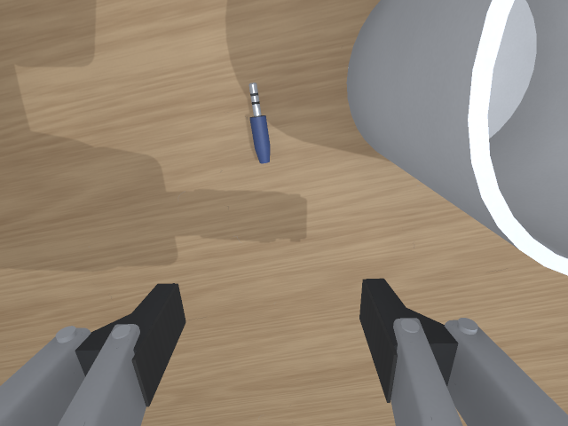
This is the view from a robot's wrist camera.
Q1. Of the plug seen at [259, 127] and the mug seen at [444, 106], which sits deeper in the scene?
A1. plug

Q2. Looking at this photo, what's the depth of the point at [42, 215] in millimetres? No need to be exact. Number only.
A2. 155

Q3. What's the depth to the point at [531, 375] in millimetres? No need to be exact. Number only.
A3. 203

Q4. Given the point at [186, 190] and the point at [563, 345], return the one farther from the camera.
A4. point at [563, 345]

